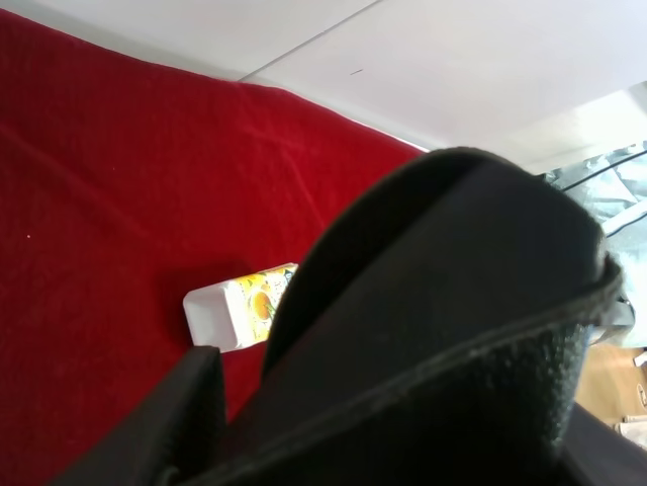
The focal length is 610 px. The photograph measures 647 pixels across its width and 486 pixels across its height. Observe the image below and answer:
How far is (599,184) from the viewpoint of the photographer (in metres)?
1.831

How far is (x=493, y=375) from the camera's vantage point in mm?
67

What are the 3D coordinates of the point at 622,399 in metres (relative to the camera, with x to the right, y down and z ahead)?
(1.332, 0.699, 2.808)

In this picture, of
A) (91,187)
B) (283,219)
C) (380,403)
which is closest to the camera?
(380,403)

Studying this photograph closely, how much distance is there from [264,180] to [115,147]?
0.139 metres

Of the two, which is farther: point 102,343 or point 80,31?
point 80,31

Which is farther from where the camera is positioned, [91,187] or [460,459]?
[91,187]

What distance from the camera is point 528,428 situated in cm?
7.0

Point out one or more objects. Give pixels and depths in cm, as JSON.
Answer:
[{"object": "box", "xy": [238, 304], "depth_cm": 37.1}]

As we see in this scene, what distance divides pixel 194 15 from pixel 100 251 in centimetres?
18.1

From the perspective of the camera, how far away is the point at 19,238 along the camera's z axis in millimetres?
312

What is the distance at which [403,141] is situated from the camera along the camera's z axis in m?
0.777

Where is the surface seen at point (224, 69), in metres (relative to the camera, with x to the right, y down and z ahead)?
(-0.082, -0.141, 0.500)

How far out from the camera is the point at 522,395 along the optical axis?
0.224 feet

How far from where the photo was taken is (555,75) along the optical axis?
705mm

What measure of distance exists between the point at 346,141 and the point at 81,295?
354mm

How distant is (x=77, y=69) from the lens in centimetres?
37.2

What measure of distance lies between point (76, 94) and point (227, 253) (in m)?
0.141
